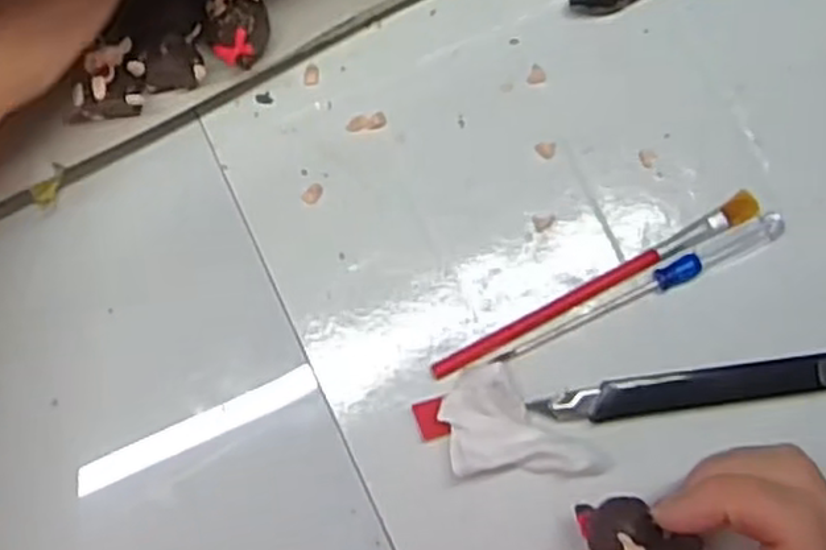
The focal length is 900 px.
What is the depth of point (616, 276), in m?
0.350
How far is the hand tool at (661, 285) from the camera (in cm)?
35.1
